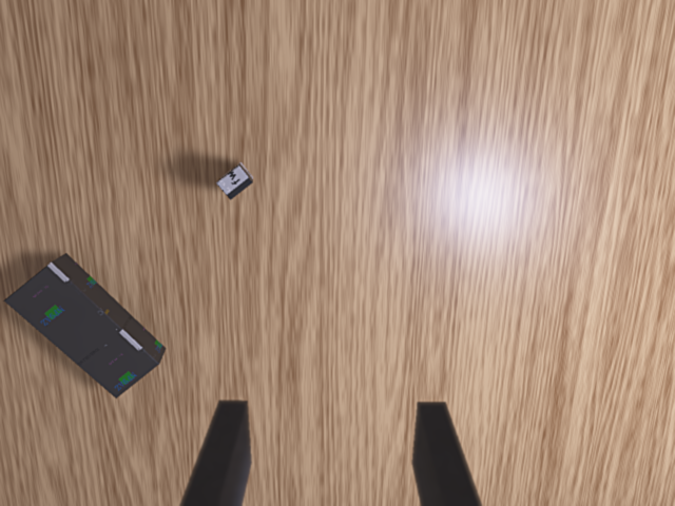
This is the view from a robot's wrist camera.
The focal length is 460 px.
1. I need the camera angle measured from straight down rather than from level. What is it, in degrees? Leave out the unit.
17
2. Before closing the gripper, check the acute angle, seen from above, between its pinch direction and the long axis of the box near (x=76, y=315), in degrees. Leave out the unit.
52
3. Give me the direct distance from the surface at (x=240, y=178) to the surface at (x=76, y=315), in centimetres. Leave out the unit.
18.3
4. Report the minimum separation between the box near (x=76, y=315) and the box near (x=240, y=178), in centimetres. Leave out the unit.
14.6
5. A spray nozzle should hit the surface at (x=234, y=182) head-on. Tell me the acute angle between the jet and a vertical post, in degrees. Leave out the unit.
0
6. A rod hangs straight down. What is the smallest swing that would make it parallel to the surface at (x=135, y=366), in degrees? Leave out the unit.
90
